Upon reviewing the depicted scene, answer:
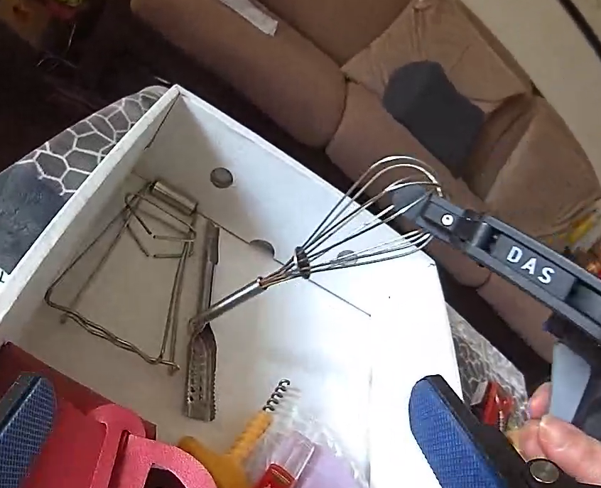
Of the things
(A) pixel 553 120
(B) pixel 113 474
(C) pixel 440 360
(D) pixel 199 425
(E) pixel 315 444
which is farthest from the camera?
(A) pixel 553 120

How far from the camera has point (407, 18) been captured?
1334 millimetres

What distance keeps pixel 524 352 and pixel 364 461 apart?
4.419 feet

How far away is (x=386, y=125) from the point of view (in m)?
1.214

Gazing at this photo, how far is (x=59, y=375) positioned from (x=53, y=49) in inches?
46.92

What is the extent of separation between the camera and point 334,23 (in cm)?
136.6

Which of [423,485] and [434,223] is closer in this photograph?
[434,223]

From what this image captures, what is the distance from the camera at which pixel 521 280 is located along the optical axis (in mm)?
164

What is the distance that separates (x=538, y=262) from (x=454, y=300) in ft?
3.976

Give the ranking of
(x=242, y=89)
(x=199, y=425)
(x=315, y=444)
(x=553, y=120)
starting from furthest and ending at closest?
(x=553, y=120)
(x=242, y=89)
(x=315, y=444)
(x=199, y=425)

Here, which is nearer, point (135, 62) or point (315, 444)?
point (315, 444)

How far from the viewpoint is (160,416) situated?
26.2cm

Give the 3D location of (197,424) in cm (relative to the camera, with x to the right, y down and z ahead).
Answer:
(-6.8, 12.4, 27.7)

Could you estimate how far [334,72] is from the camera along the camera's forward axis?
1.296m

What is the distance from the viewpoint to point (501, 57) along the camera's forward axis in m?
1.436

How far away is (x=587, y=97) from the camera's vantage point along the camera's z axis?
1660mm

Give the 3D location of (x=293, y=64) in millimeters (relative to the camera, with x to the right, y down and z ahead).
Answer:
(-8, -444, 1030)

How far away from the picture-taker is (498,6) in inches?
58.91

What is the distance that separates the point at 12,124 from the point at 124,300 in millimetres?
846

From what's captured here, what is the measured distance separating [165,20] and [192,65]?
135 millimetres

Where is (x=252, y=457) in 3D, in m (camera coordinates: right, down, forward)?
(-0.030, 0.150, 0.282)

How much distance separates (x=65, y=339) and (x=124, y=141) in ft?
0.441
